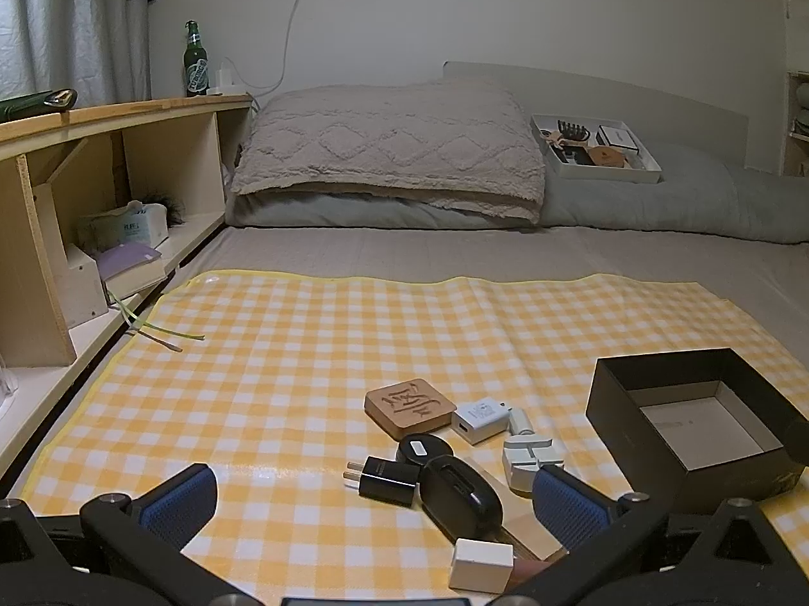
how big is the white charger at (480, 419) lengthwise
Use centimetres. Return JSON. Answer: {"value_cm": 5.8}
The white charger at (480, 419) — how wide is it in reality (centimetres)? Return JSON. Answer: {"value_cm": 3.8}
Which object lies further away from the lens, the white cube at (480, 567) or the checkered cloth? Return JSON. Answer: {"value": "checkered cloth"}
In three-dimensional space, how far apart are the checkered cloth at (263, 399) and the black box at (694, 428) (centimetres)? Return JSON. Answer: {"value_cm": 46.4}
